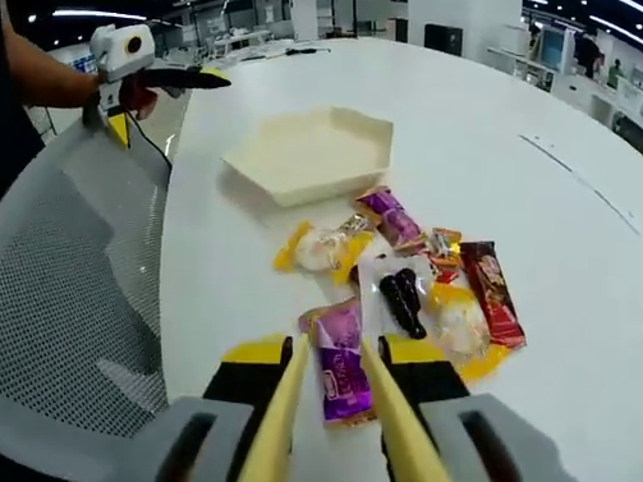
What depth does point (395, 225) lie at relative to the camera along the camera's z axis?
0.728 feet

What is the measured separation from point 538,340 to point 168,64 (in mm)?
514

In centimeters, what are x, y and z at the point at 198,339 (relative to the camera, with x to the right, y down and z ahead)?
(-9.5, 7.7, 18.3)

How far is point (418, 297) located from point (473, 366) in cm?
6.1

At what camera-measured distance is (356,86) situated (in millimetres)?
559

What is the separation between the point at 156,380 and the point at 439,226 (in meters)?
0.283

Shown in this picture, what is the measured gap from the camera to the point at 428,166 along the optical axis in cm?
30.6

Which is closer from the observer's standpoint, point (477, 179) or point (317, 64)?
point (477, 179)

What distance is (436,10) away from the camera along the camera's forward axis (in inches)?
76.96

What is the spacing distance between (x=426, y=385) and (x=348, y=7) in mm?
6445

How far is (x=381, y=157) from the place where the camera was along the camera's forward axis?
30.9cm

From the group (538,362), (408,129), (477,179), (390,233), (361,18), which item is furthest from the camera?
(361,18)

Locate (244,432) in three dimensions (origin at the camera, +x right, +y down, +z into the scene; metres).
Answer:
(-0.020, 0.048, 0.053)

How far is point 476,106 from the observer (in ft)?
1.490

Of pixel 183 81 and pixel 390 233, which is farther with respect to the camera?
pixel 183 81

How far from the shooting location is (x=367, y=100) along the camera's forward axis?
484mm

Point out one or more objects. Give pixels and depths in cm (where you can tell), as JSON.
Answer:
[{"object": "grey mesh chair", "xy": [47, 281]}, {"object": "cream hexagonal tray", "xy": [309, 152], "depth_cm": 33.8}, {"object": "yellow-wrapped candy", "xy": [322, 249], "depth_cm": 20.7}, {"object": "dark red packet", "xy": [490, 292], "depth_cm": 17.0}, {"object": "purple packet", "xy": [339, 379], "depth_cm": 14.5}]

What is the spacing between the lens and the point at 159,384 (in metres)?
0.161
